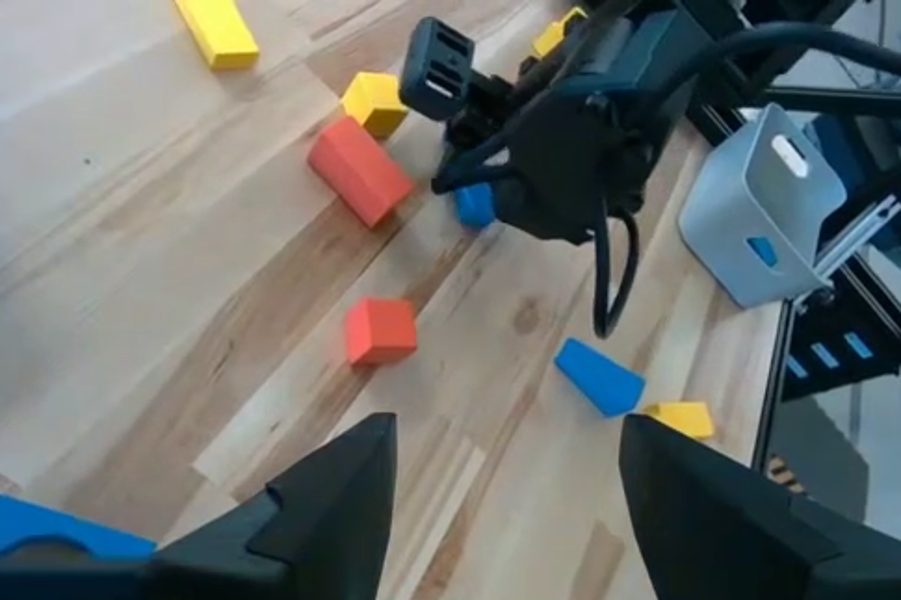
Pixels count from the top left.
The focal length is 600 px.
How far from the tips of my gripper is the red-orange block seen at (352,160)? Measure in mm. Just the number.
298

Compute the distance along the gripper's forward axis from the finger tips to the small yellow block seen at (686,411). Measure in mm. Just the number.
339

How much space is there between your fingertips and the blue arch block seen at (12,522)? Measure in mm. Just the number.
215

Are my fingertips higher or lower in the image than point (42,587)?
higher

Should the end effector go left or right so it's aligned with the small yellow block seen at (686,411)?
right

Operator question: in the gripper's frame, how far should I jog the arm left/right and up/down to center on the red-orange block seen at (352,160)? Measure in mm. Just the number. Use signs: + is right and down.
(-80, -33)

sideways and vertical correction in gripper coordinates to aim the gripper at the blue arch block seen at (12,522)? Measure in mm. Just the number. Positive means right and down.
(-178, 84)

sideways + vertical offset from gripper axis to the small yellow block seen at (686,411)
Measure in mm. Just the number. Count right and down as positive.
(167, 163)

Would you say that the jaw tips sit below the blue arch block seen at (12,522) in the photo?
no

